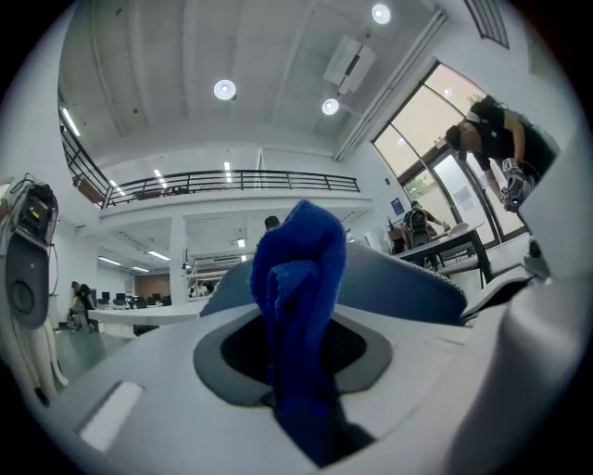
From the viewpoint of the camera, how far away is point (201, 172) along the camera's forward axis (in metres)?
3.026

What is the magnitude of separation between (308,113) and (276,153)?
1994 millimetres

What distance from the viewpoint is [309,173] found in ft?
13.766

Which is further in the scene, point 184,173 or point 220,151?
point 220,151

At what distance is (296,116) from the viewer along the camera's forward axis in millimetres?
4106

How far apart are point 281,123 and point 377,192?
417.5cm

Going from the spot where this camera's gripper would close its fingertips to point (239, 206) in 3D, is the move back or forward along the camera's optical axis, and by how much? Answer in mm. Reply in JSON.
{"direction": "forward", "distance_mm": 2753}

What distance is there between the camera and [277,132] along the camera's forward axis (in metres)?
4.271

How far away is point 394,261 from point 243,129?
17.819ft

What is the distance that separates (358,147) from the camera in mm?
4395

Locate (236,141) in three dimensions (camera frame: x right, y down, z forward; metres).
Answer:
(-1.752, -2.949, 3.696)

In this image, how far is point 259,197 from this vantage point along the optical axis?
9.945 ft

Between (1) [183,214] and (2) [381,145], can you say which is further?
(2) [381,145]

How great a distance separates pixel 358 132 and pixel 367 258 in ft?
17.997

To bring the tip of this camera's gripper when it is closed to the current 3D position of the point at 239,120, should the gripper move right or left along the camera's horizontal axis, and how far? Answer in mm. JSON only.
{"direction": "left", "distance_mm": 1871}

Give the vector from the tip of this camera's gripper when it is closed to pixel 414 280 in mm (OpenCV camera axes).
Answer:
(201, 24, 79)

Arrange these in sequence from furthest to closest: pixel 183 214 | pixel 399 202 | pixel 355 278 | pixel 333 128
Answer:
pixel 333 128 → pixel 399 202 → pixel 183 214 → pixel 355 278

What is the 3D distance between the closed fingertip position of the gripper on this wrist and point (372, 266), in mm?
181

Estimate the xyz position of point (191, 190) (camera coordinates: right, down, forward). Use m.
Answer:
(-2.515, -1.120, 2.921)

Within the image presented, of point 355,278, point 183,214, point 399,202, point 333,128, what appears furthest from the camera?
point 333,128

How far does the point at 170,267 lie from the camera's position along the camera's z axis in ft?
6.720

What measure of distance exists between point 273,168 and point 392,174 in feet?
11.861

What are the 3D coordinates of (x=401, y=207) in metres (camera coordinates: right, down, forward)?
(3.093, -0.812, 3.342)

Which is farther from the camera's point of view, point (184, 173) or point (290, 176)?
point (290, 176)

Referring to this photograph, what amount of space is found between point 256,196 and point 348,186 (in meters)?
3.251

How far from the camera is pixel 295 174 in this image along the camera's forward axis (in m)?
3.943

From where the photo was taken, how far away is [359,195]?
4.099 m
